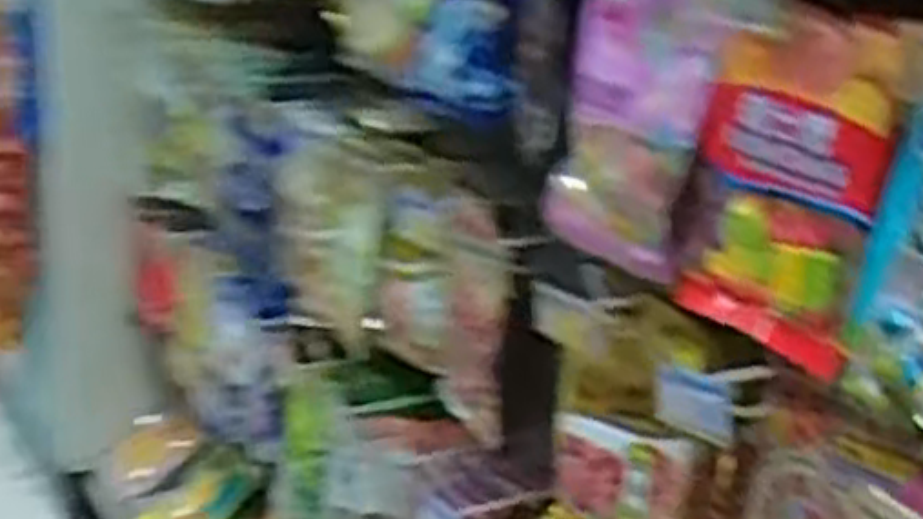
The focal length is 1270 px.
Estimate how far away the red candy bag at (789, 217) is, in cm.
94.3
